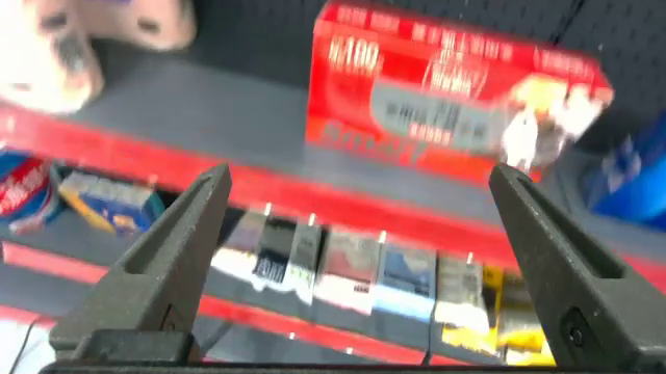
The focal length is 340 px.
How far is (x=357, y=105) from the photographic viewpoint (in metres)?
0.31

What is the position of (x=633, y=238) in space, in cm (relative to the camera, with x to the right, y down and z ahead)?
(30.0, 5.2, 33.6)

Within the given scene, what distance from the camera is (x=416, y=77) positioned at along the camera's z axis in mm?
282

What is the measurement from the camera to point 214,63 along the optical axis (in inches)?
16.99

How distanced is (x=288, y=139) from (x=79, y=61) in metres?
0.22

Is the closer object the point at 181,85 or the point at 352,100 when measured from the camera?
the point at 352,100

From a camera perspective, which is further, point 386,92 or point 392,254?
point 392,254

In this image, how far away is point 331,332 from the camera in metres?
0.67

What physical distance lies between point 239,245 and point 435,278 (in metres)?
0.42

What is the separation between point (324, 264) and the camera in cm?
70.8

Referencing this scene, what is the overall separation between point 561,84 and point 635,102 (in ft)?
1.25

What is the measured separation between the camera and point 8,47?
0.30 meters

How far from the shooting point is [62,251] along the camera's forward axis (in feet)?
2.23

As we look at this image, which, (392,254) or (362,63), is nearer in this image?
(362,63)

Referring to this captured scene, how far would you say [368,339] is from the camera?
664mm

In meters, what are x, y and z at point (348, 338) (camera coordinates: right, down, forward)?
(0.029, 0.302, 0.670)

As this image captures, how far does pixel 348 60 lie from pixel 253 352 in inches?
36.66

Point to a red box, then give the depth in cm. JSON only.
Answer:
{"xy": [452, 94], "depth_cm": 28.6}
